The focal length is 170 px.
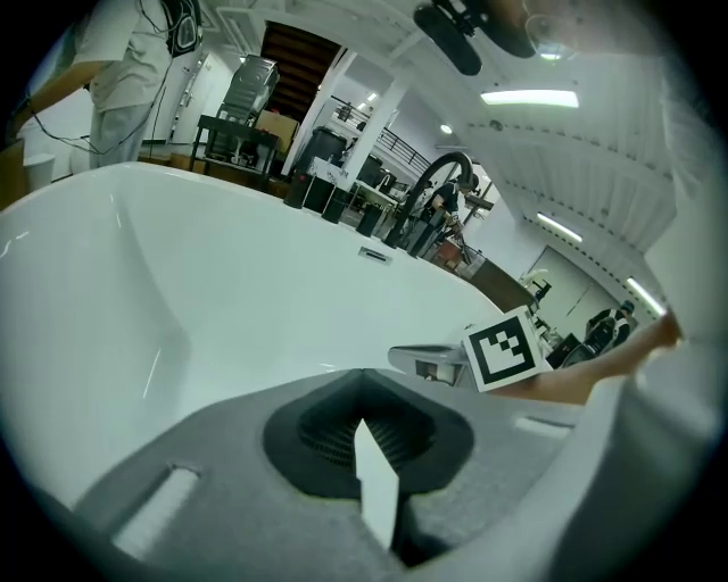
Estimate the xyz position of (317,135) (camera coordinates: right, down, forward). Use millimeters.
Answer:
(-690, -2310, 2051)

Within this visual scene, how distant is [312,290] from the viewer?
46.4 cm

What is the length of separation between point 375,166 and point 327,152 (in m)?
0.875

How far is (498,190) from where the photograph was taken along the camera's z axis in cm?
342.3

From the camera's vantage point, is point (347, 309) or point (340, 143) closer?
point (347, 309)

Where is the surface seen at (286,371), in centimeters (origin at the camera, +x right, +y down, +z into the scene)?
(-26.8, 29.0, 53.3)

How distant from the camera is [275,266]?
0.393 metres

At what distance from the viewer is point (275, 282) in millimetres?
412

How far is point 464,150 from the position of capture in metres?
5.854

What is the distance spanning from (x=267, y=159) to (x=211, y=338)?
206.5 centimetres

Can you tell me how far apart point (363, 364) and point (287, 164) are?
9.374 ft

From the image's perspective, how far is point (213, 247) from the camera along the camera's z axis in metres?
0.310

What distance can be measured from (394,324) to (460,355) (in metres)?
0.482

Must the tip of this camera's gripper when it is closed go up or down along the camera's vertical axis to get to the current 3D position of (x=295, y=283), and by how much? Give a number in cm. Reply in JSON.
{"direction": "up", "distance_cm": 6.5}

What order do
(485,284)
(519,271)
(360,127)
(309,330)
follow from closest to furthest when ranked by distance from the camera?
(309,330) → (485,284) → (519,271) → (360,127)

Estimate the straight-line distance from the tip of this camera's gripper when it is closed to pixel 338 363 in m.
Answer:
0.576

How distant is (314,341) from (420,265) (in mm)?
443

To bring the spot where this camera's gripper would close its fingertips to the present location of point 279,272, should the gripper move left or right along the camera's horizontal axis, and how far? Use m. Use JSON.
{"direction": "left", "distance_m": 0.219}

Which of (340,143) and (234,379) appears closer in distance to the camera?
(234,379)

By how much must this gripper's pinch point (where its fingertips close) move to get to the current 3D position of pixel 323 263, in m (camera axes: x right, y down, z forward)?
(-0.112, -0.118, 0.329)

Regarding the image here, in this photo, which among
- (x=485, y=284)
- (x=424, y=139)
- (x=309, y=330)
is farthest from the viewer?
(x=424, y=139)

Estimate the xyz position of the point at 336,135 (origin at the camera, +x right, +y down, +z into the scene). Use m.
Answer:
(-0.418, -2.331, 2.100)

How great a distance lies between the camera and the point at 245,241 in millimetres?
337

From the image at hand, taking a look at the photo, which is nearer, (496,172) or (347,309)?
(347,309)

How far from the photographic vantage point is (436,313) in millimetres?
727

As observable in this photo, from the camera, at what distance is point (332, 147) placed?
2.194 metres

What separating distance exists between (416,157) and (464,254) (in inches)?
266.97
